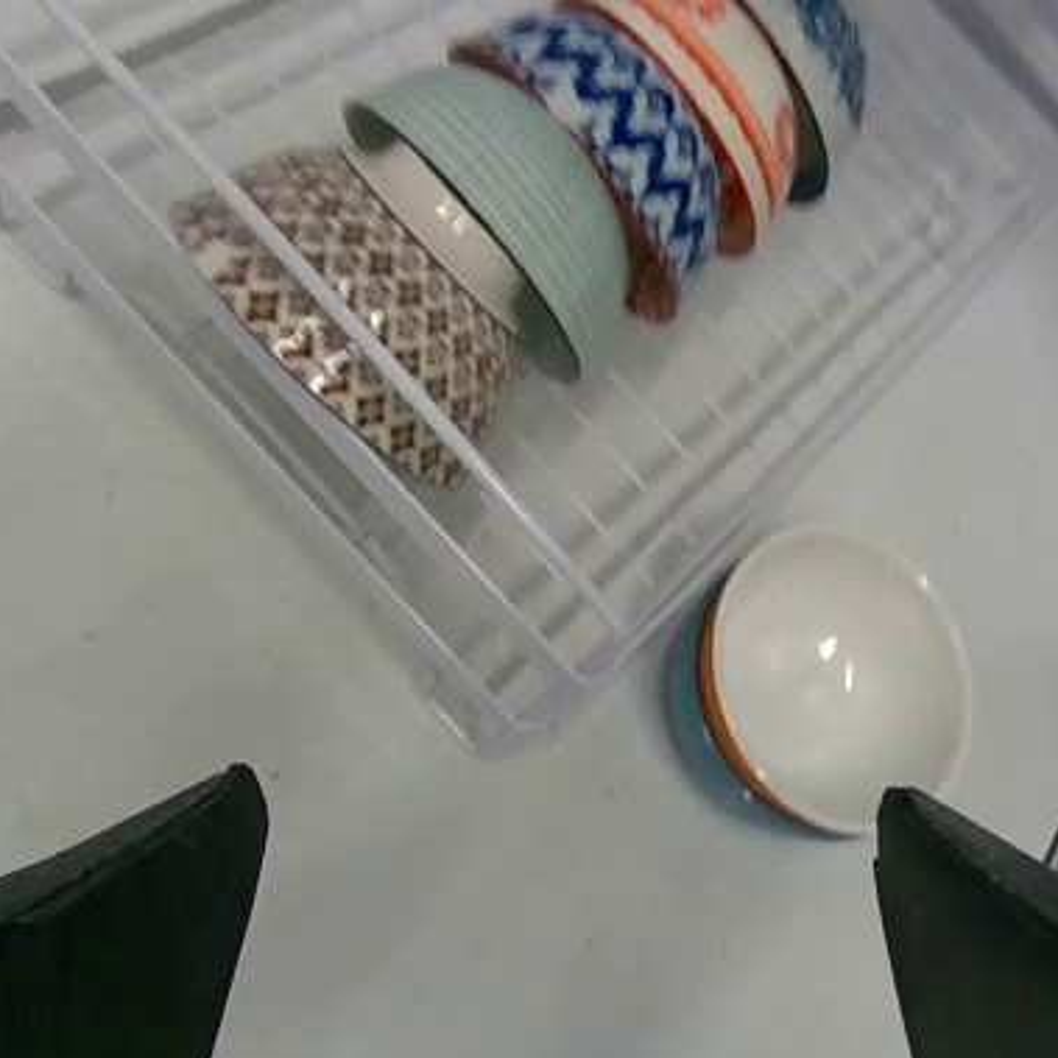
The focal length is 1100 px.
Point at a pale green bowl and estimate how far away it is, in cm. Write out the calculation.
Position in the image: (506, 154)
Opposite edges: (411, 73), (615, 325)
Apparent size = sqrt((615 - 411)**2 + (325 - 73)**2) = 324 px
Physical size ~ 9.4 cm
Depth = focal length * physical size / apparent size = 1100 * 9.4 / 324 = 31.9 cm
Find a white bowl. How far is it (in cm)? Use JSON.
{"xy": [833, 668], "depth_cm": 45.6}
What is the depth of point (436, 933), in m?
0.38
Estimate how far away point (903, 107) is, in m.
0.61
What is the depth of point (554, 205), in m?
0.32
